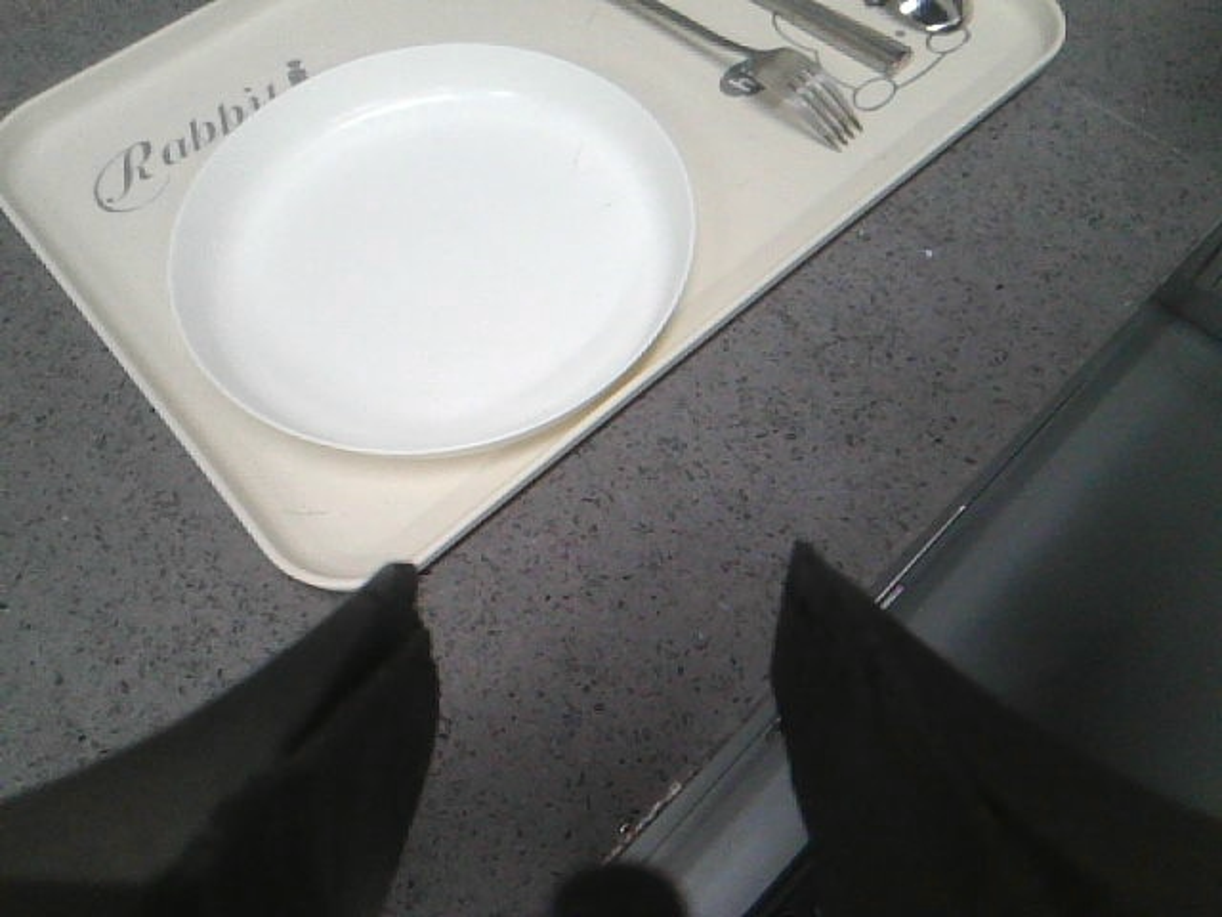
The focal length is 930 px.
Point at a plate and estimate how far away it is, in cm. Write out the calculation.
Location: (426, 256)
Opposite edges: (170, 249), (692, 249)
Apparent span = 692 - 170 = 522 px
Actual span ≈ 18.3 cm
Depth = focal length * actual span / apparent span = 930 * 18.3 / 522 = 32.6 cm
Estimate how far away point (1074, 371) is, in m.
0.317
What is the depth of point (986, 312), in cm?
32.9
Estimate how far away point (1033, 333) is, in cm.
32.4
